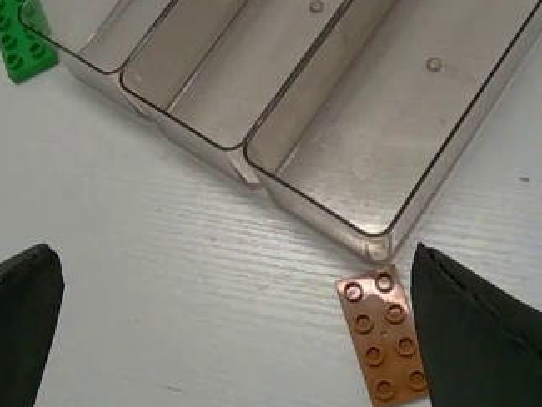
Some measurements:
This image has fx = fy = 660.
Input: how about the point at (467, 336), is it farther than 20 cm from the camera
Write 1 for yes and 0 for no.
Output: 0
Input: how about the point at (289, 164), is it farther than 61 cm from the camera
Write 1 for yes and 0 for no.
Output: 0
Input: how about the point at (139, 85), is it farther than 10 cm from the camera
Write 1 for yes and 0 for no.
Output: 1
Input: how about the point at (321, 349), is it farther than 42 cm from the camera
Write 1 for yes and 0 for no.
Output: 0
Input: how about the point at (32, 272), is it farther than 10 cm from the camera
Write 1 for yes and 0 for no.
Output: 1
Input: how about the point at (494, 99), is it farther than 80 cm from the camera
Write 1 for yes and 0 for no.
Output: 0
